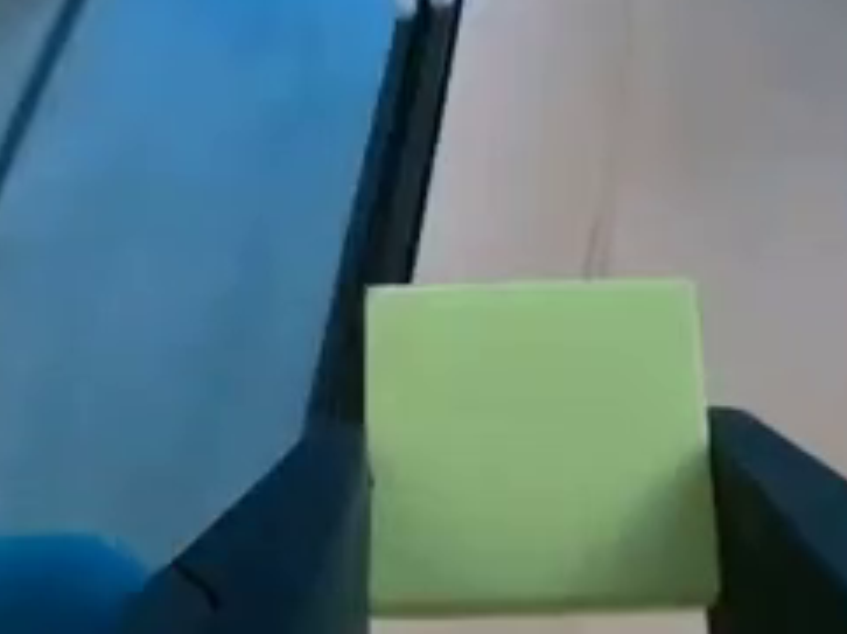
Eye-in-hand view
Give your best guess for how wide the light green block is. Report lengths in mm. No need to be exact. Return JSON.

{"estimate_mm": 30}

